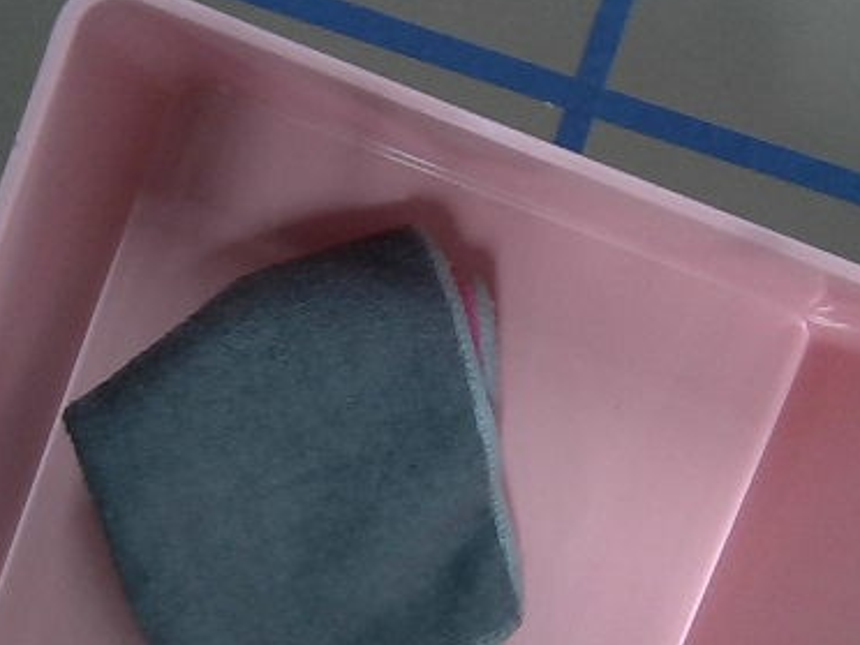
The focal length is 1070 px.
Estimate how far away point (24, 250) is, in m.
0.253
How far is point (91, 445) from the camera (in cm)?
29.8
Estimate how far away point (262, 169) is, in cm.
33.9
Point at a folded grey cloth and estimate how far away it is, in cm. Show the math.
Pixel: (301, 491)
Edge pixels: (116, 572), (495, 439)
Apparent span = √((495 - 116)² + (572 - 439)²) = 402 px
Real span ≈ 11.9 cm
Distance from the camera = focal length × real span / apparent span = 1070 × 11.9 / 402 = 31.7 cm
